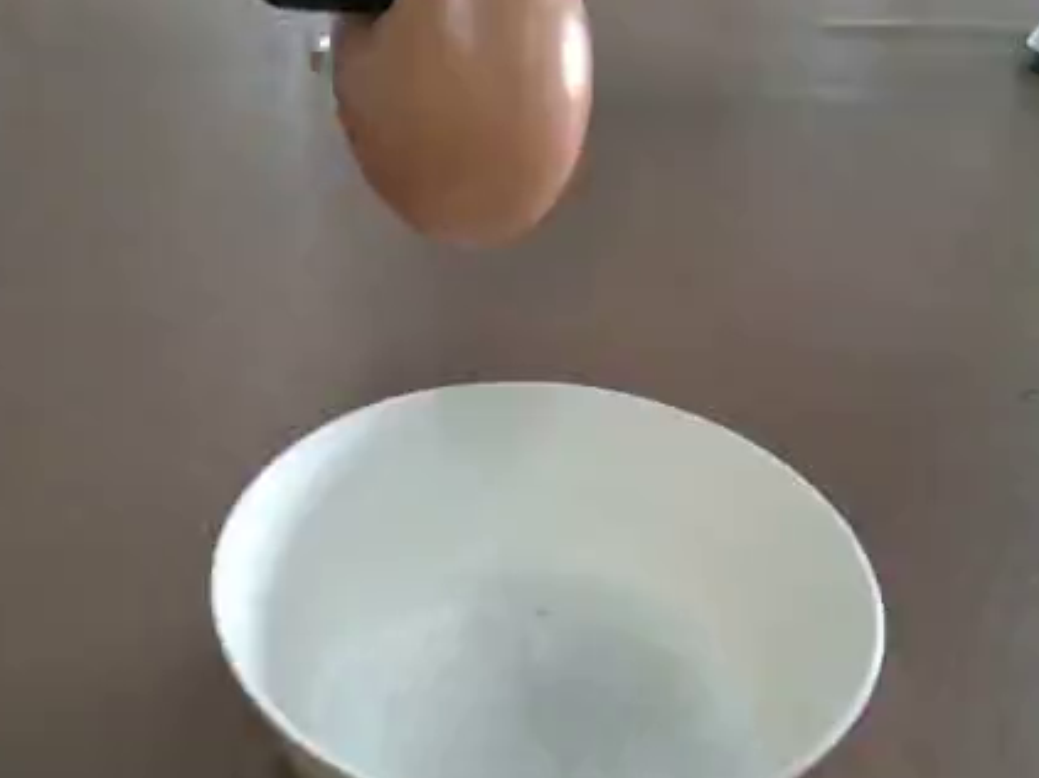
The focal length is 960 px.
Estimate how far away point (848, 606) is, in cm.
17.4
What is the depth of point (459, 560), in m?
0.222
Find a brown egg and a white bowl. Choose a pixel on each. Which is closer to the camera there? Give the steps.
Brown egg: at (464, 87), depth ≈ 17.3 cm
White bowl: at (542, 626), depth ≈ 22.0 cm
Comparison: 17.3 < 22.0
Closer: brown egg
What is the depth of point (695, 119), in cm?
56.7
